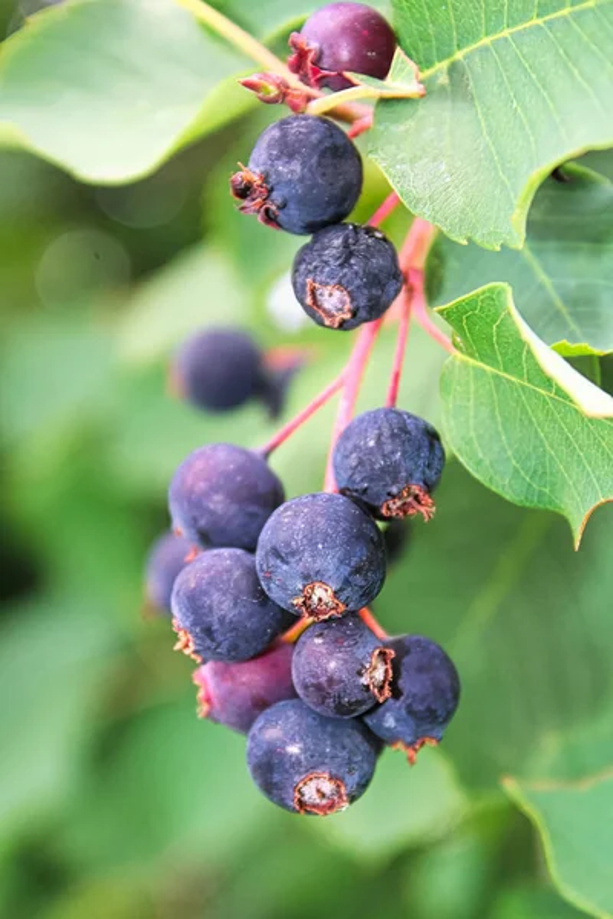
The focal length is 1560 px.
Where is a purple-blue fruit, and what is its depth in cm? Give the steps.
Location: (310, 758)
Opposite edges: (247, 740), (371, 777)
Apparent span = √((371 − 247)² + (777 − 740)²) = 129 px
True span ≈ 1.1 cm
Distance = focal length × true span / apparent span = 1560 × 1.1 / 129 = 13.3 cm
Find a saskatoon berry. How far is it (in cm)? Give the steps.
Location: (321, 556)
Opposite edges: (259, 541), (383, 573)
Apparent span = √((383 − 259)² + (573 − 541)²) = 128 px
True span ≈ 1.1 cm
Distance = focal length × true span / apparent span = 1560 × 1.1 / 128 = 13.4 cm
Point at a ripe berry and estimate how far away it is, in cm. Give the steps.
Location: (301, 175)
Opposite edges: (239, 207), (356, 150)
Apparent span = √((356 − 239)² + (207 − 150)²) = 130 px
True span ≈ 1.1 cm
Distance = focal length × true span / apparent span = 1560 × 1.1 / 130 = 13.2 cm
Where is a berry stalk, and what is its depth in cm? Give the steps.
Location: (351, 391)
Opposite edges: (324, 489), (371, 322)
Apparent span = √((371 − 324)² + (489 − 322)²) = 173 px
True span ≈ 1.6 cm
Distance = focal length × true span / apparent span = 1560 × 1.6 / 173 = 14.4 cm
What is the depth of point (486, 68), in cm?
13.6
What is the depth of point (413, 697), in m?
0.14
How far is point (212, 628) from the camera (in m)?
0.14
